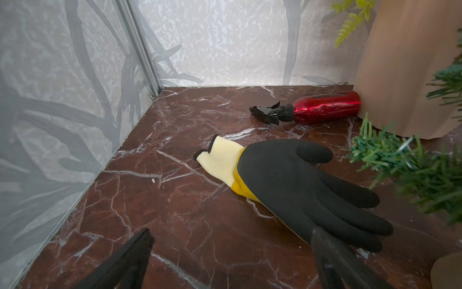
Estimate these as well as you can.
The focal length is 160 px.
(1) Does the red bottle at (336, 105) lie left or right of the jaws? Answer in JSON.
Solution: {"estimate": "right"}
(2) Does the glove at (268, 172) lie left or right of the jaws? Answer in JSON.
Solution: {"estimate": "right"}
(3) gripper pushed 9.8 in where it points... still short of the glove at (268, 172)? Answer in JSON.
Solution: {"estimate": false}
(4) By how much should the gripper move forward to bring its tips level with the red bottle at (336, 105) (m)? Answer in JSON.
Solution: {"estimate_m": 0.229}
